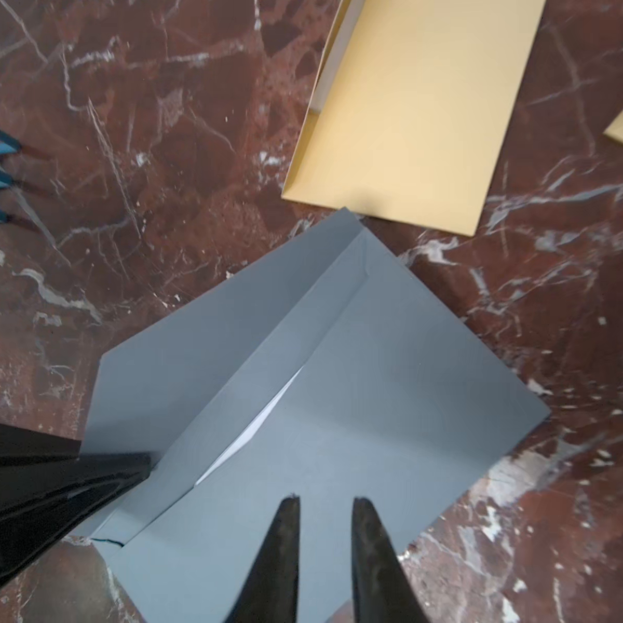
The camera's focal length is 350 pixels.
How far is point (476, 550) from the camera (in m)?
0.151
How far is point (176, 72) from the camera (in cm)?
25.7
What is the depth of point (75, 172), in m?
0.290
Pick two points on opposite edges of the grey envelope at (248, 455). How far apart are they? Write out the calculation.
Physical size: about 22.9 cm
Edges: (116, 575), (430, 293)
Apparent size = sqrt((430 - 116)^2 + (575 - 293)^2) = 422 px
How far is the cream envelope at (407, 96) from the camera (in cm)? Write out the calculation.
Physical size: about 10.9 cm
Edges: (319, 71), (506, 126)
Apparent size = sqrt((506 - 319)^2 + (126 - 71)^2) = 195 px
Distance from the camera = focal length * physical size / apparent size = 350 * 10.9 / 195 = 19.6 cm
